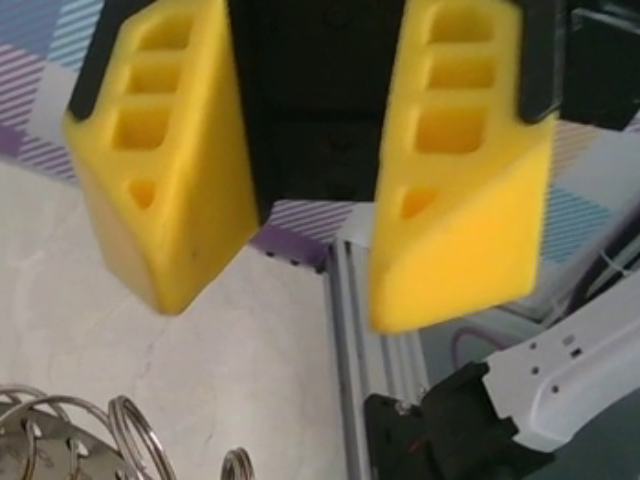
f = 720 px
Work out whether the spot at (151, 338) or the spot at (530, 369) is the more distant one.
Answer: spot at (151, 338)
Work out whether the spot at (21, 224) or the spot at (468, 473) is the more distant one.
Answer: spot at (21, 224)
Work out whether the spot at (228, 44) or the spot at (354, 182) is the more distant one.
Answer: spot at (354, 182)
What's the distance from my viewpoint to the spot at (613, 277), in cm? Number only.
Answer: 84.1
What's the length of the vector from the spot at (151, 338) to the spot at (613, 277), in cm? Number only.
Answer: 53.3
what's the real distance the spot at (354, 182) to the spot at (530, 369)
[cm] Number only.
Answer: 35.7
